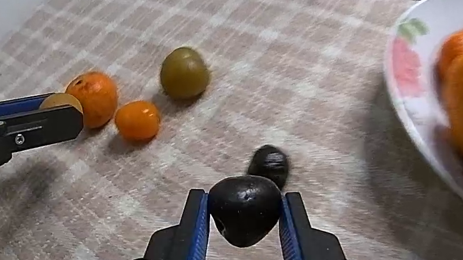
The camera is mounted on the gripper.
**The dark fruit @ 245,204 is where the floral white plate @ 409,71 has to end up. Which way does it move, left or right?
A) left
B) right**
A) left

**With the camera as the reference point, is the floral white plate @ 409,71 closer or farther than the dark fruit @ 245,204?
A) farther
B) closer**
A) farther

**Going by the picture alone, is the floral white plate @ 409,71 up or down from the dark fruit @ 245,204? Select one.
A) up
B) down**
A) up

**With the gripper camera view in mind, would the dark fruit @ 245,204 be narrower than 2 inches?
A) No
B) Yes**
B) Yes

